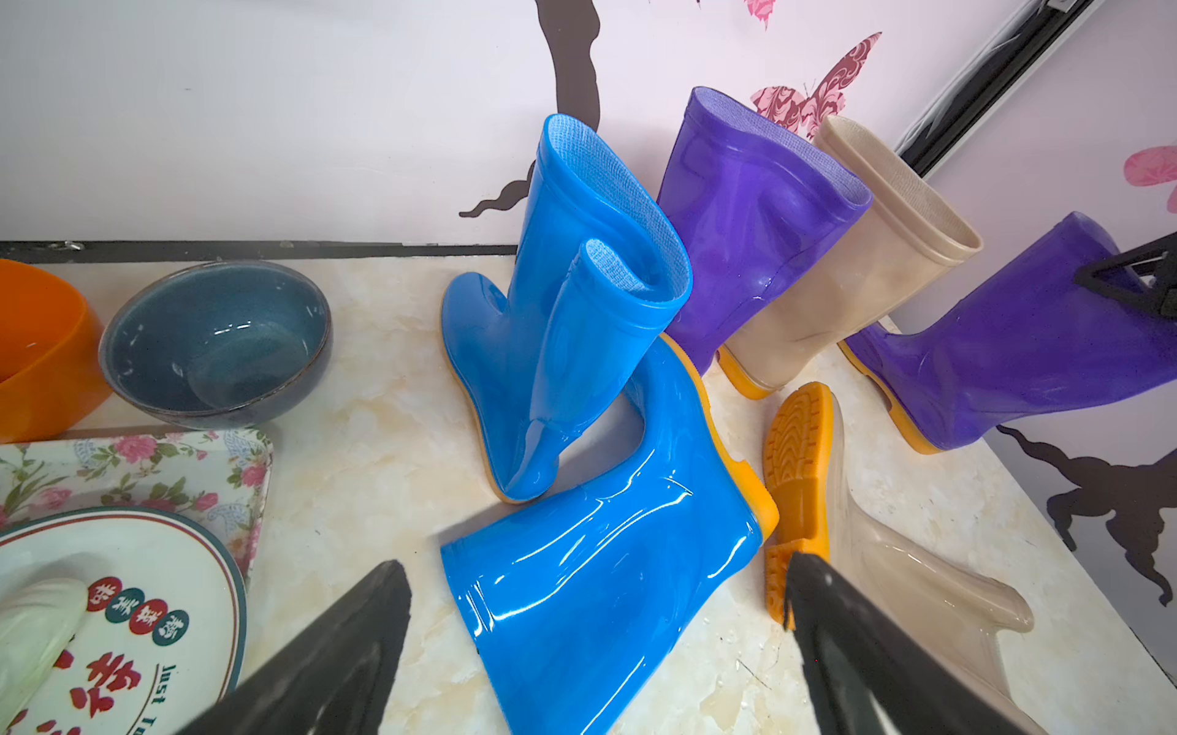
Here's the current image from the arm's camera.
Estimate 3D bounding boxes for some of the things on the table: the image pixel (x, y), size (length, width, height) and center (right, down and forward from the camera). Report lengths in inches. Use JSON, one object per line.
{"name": "dark blue bowl", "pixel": [218, 345], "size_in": [5.4, 5.3, 2.7], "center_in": [-11.4, -0.3, 13.5]}

